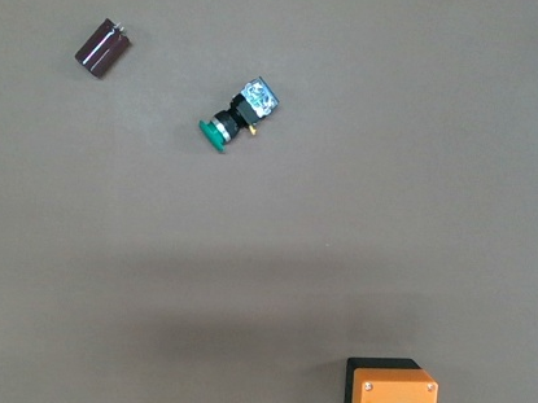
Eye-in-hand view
Query: For a narrow frame that holds only half the photo, left or right, which half should go in so the dark maroon ribbed block at (108, 43) is excluded?
Result: right
Query: When the dark maroon ribbed block at (108, 43) is dragged toward the photo's centre, which side of it leads, right or left?
Result: right
